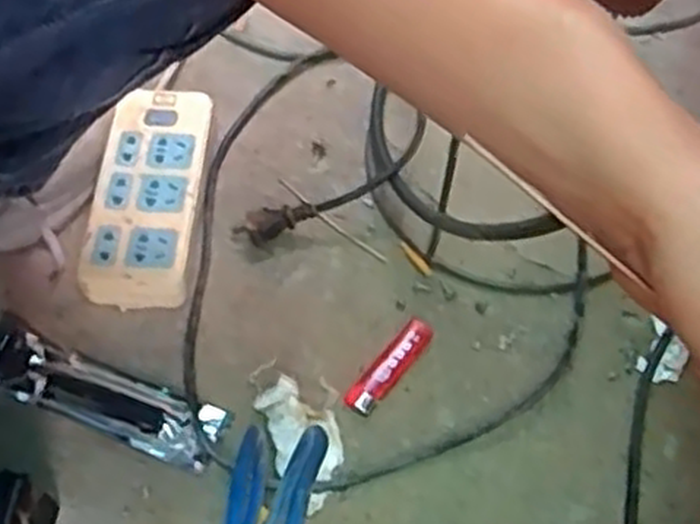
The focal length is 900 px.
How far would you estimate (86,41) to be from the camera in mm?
454

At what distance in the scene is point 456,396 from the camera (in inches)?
25.42

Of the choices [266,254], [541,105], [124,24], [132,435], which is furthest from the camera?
[266,254]

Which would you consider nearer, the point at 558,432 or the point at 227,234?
the point at 558,432

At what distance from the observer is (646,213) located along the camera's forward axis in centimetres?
26.1

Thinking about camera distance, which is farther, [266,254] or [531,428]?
[266,254]

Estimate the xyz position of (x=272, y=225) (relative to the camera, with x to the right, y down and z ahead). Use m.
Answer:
(-0.058, -0.028, 0.696)

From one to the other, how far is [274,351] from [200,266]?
0.090 metres

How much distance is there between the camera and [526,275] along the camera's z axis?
0.702 meters

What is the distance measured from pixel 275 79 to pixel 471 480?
0.387 m

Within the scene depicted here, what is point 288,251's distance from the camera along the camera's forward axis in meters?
0.711

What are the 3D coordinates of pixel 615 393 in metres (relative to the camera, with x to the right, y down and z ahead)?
(0.196, 0.097, 0.649)

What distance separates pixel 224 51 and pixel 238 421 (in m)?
0.345

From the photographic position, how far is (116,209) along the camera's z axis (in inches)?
27.08

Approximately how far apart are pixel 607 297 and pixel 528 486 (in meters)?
0.168

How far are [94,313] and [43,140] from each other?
166 mm

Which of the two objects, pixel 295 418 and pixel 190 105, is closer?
pixel 295 418

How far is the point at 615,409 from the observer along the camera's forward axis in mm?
641

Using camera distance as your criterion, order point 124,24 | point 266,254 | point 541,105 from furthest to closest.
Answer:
point 266,254 > point 124,24 > point 541,105

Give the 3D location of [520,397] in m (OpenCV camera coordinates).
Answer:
(0.123, 0.098, 0.642)

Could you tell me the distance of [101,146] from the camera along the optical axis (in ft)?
2.378

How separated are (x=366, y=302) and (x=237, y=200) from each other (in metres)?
0.134

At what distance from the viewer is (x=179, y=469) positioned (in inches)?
24.40
